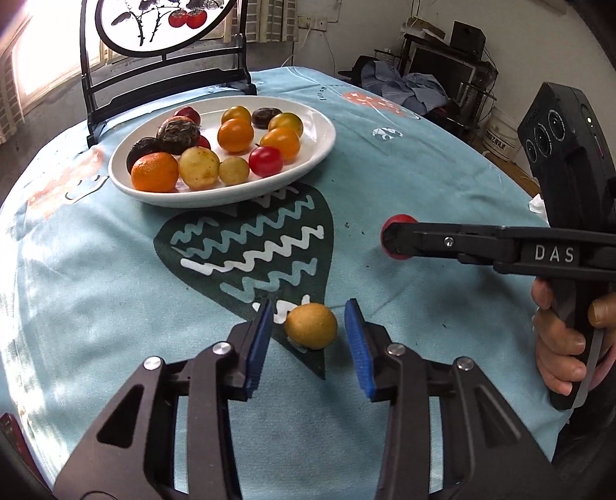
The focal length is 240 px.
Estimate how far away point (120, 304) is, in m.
0.121
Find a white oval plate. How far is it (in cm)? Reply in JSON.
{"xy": [319, 153], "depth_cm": 19.3}
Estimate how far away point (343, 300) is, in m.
0.149
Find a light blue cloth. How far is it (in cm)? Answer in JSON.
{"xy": [404, 162], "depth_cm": 27.5}
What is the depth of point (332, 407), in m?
0.104
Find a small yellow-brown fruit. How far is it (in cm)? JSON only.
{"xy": [311, 325], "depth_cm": 11.5}
